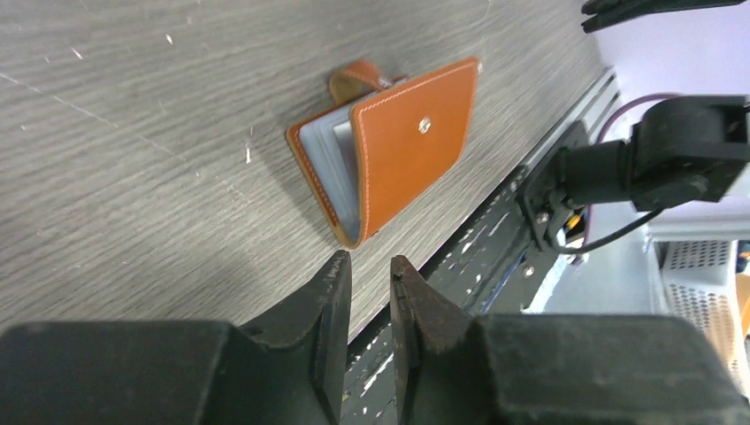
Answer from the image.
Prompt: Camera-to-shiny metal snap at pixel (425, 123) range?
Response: 20.1 centimetres

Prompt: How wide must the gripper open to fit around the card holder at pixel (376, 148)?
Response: 10.9 centimetres

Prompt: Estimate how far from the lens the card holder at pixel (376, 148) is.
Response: 17.5 centimetres

